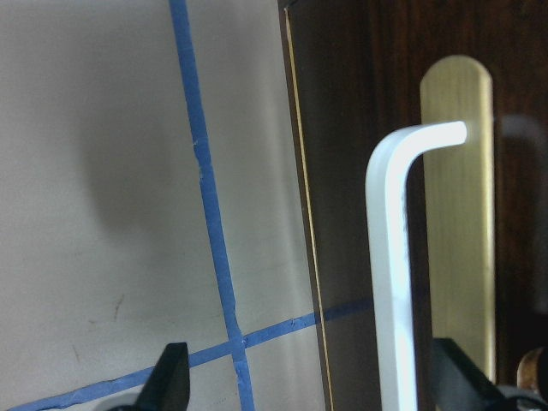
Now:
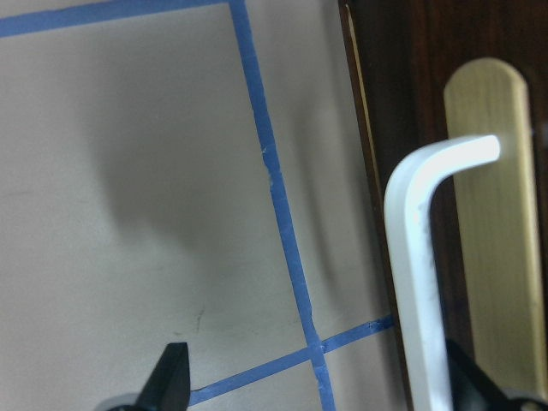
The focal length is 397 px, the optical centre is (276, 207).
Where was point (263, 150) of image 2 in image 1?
[194, 142]
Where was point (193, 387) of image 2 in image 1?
[107, 378]
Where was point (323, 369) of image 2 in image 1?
[243, 364]
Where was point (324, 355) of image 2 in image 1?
[245, 350]
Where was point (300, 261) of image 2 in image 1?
[226, 255]
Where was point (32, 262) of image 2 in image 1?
out of view
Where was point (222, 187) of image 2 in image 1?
[149, 176]
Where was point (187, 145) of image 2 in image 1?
[115, 130]
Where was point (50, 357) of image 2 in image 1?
out of view
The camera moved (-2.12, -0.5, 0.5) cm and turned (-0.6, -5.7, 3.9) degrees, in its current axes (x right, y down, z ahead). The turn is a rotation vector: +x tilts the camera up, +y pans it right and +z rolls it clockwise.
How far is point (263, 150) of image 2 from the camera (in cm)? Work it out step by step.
In image 1: (194, 142)
Lens distortion: small
With the camera's turn undone = (194, 142) rotated by (0.6, 5.7, -3.9) degrees = (230, 143)
Shift in x = 230 - 263 = -33 px
Pixels from centre = 230 - 276 = -46 px
Depth = (focal length × move right - pixels from centre × move ahead) / shift = (397 × (-2.12) - (-46) × 0.5) / (-33) = (-841.64 - (-23)) / (-33) = -818.64 / (-33) = 24.8 cm
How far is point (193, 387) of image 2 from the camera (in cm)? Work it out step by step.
In image 1: (107, 378)
Lens distortion: small
With the camera's turn undone = (107, 378) rotated by (0.6, 5.7, -3.9) degrees = (164, 377)
Shift in x = 164 - 193 = -29 px
Pixels from centre = 164 - 276 = -112 px
Depth = (focal length × move right - pixels from centre × move ahead) / shift = (397 × (-2.12) - (-112) × 0.5) / (-29) = (-841.64 - (-56)) / (-29) = -785.64 / (-29) = 27.1 cm
